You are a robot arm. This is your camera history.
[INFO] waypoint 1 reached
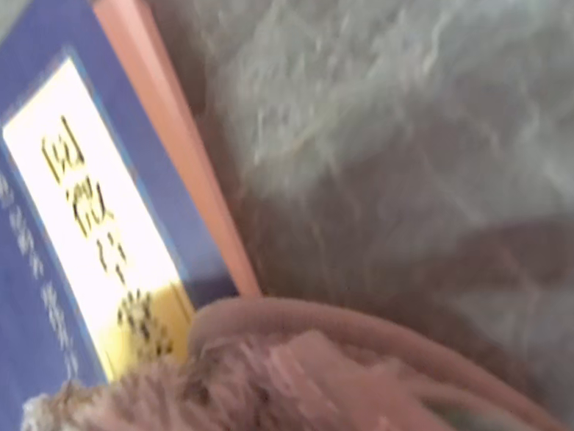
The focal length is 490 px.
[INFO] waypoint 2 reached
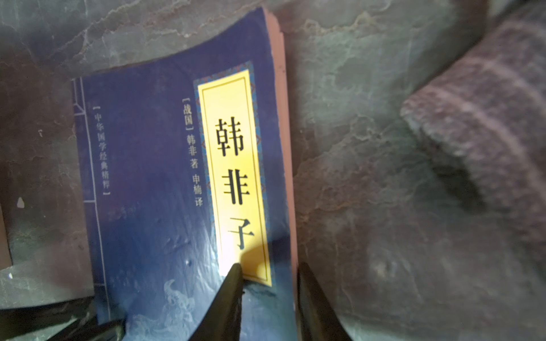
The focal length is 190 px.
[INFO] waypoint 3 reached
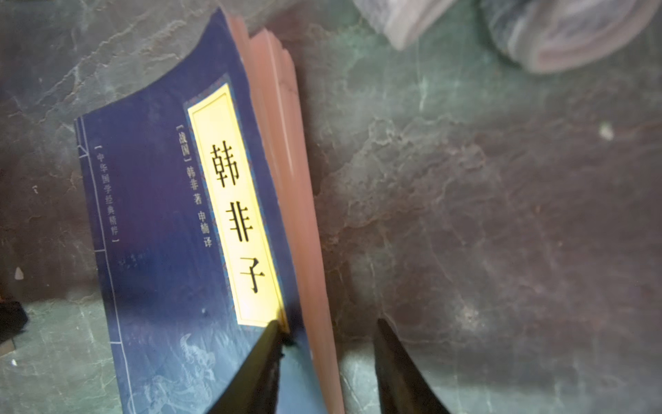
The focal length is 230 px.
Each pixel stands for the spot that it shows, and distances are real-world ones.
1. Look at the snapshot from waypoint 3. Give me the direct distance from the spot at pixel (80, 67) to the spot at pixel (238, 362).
roughly 18.3 centimeters
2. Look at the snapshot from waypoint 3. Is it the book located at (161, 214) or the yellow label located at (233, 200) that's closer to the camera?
Looks like the yellow label.
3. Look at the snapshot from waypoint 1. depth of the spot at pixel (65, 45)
It's roughly 11.1 centimeters from the lens.
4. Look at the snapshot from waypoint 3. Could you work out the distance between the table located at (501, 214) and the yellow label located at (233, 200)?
It's about 10.9 centimeters.
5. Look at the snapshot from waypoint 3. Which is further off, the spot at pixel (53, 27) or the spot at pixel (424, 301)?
Farther: the spot at pixel (53, 27)
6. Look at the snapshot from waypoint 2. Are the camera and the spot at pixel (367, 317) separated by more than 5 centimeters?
yes
